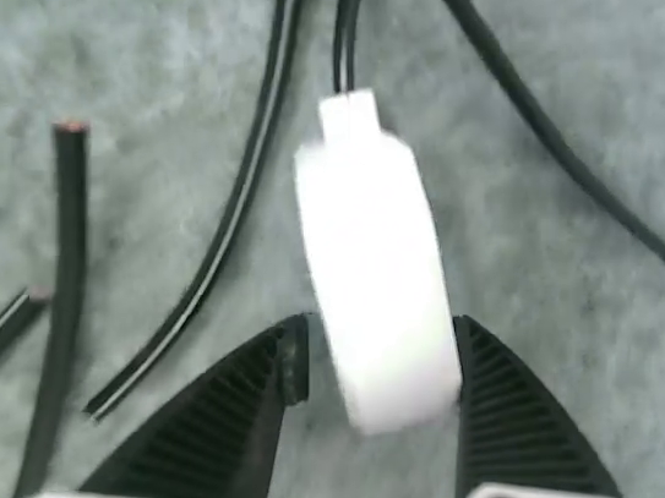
From this vantage point, how far off is the spot at pixel (392, 329), in cm?
10.5cm
The spot at pixel (430, 400) and the spot at pixel (642, 399): how much farther off is the second one, in cm?
8.4cm
The spot at pixel (203, 426) is it farther from camera than the spot at pixel (281, 395)? Reply YES or NO.
NO
How far apart are the spot at pixel (203, 426) and the spot at pixel (430, 400) in real space, point to point, in cm?
4.4cm
Is the separation between the spot at pixel (327, 17) and the camera under 15cm? Reply YES or NO.
YES
What distance separates the spot at pixel (3, 433) from the camera, in cm?
12.9cm
